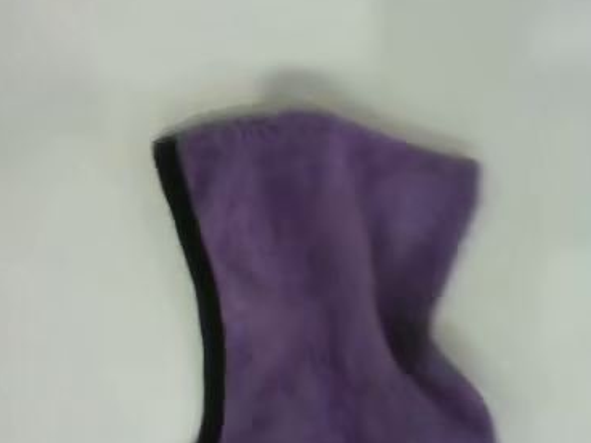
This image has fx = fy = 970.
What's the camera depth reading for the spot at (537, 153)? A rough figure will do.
0.33 m.
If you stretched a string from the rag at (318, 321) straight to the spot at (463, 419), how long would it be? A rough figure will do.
0.07 m.
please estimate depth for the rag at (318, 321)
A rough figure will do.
0.33 m.
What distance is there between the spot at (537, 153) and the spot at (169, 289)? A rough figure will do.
0.13 m.
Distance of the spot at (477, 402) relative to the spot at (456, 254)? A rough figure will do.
0.06 m.
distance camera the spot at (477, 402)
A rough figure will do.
0.35 m.
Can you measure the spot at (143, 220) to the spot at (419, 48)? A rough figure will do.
0.11 m.
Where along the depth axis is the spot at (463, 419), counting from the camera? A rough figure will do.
0.34 m.
